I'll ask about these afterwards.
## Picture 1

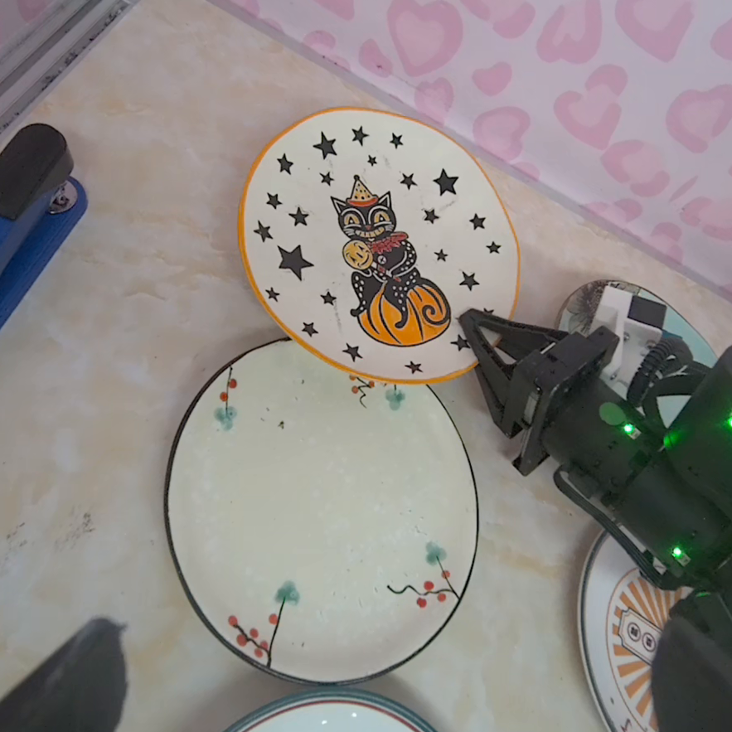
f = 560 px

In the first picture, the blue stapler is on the left.
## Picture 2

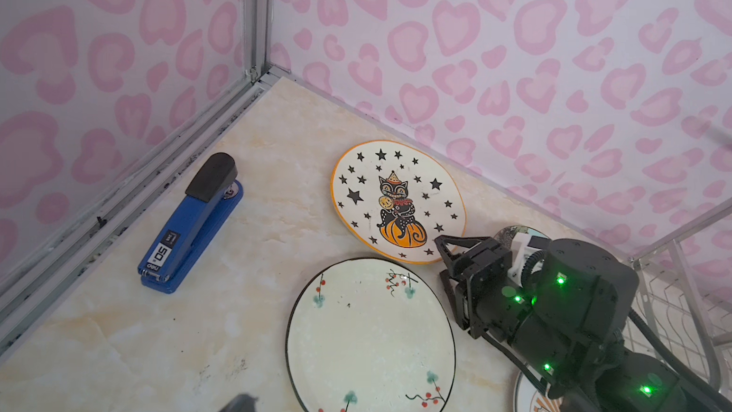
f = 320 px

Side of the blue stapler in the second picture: left.
